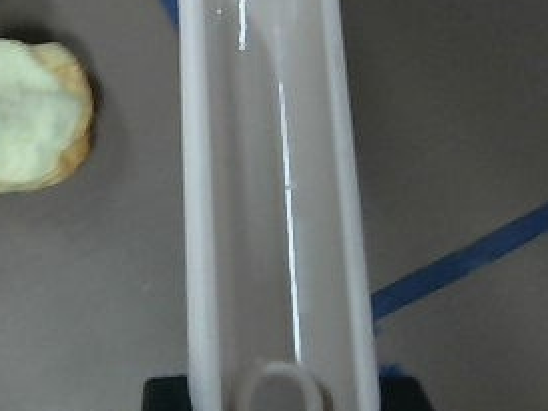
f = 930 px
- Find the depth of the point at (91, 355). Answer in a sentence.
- The z-distance from the camera to the point at (91, 355) is 373 millimetres.
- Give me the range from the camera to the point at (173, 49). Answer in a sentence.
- Along the camera's viewing axis, the point at (173, 49) is 369 millimetres out.
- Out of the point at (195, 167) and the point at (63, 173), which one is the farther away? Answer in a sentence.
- Depth comparison of the point at (195, 167) and the point at (63, 173): the farther is the point at (63, 173).
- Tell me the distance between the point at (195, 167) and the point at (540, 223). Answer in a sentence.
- Taking depth into account, the point at (195, 167) and the point at (540, 223) are 254 millimetres apart.
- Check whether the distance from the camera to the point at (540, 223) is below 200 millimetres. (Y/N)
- N
